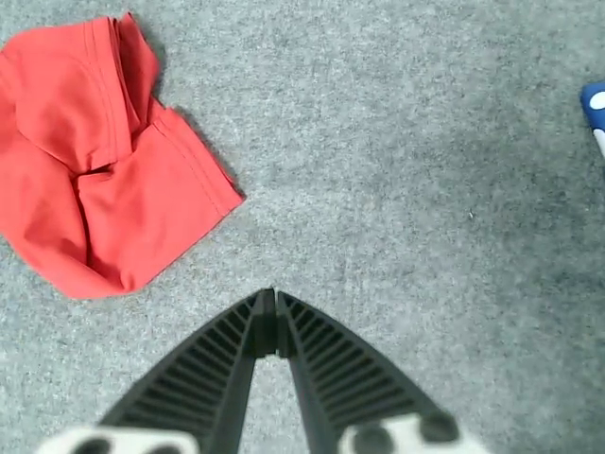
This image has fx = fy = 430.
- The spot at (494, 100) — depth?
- I'd say 283 millimeters.
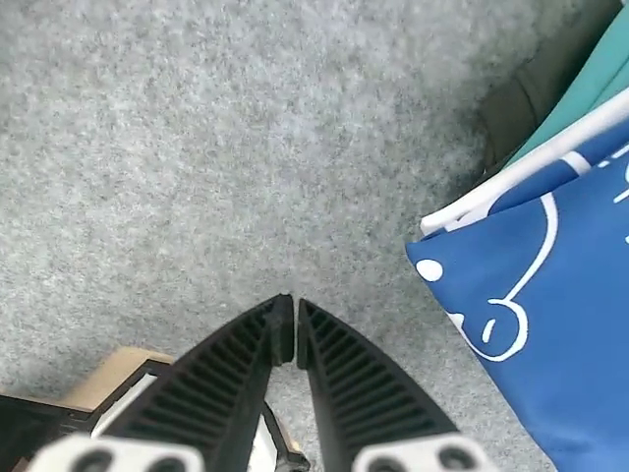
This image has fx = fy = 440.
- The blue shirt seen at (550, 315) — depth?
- I'd say 172 millimeters.
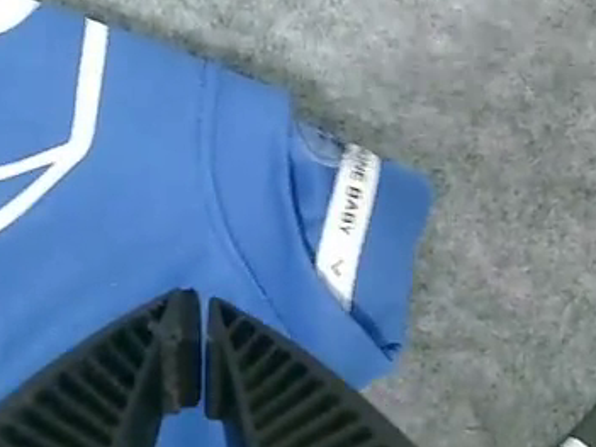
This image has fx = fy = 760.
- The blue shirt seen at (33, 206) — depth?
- I'd say 208 millimeters.
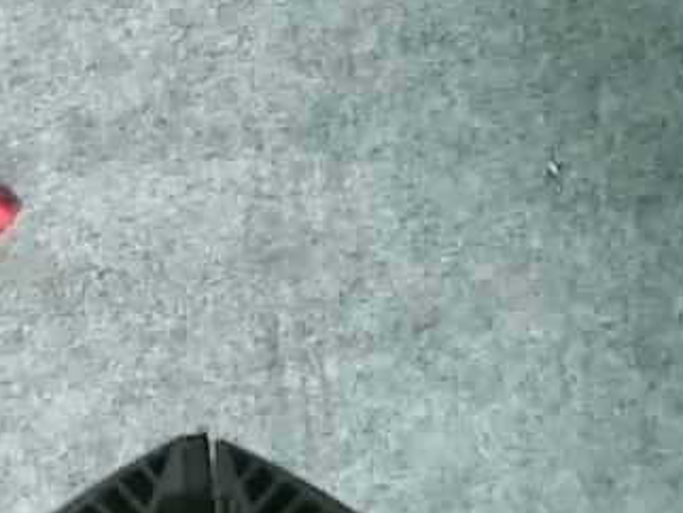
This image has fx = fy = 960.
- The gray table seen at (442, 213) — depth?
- I'd say 271 millimeters.
